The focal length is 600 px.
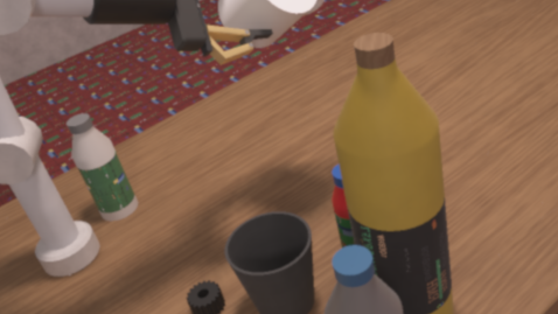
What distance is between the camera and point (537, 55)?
0.988 meters

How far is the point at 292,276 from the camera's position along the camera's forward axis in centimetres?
60.2

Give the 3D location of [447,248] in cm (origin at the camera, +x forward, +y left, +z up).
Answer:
(55.8, -15.7, -8.5)

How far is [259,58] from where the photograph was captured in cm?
267.5

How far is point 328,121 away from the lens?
3.149 feet

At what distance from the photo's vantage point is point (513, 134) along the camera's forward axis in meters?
0.831

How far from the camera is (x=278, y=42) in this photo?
2775 millimetres

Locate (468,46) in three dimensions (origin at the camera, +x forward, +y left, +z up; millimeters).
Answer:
(1064, -340, 199)

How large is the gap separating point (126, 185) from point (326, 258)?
0.316 meters

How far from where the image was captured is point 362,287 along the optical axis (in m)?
0.446

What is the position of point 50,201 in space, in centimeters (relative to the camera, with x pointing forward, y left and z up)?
(75.5, 27.8, -5.4)

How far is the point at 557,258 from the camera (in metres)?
0.642

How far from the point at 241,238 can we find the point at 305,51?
612mm

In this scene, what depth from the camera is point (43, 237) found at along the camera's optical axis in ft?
2.552
